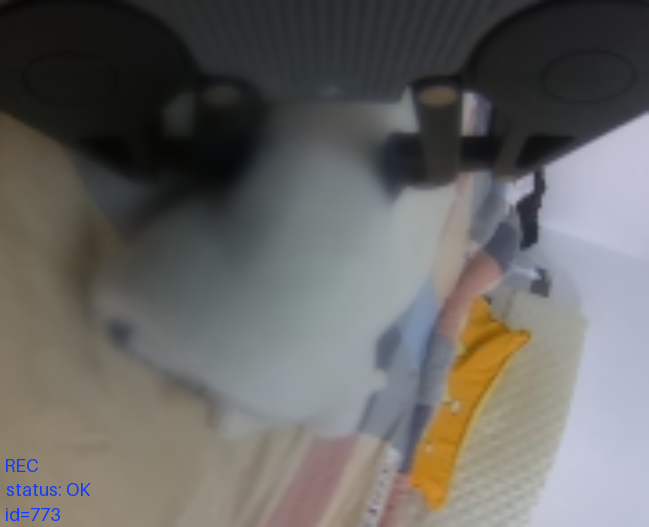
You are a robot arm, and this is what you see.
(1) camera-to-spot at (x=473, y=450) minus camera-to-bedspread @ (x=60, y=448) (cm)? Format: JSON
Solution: {"estimate_cm": 89.9}
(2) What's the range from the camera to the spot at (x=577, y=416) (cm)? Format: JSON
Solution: {"estimate_cm": 105.3}
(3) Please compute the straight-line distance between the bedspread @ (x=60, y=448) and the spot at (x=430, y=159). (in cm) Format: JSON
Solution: {"estimate_cm": 17.5}
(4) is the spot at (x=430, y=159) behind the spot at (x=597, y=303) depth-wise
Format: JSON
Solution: {"estimate": false}
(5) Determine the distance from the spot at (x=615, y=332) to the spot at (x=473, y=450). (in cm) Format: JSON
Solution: {"estimate_cm": 85.4}
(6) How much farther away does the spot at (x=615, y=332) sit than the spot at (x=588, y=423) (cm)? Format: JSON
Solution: {"estimate_cm": 16.9}
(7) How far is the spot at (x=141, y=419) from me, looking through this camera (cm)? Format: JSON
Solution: {"estimate_cm": 15.3}
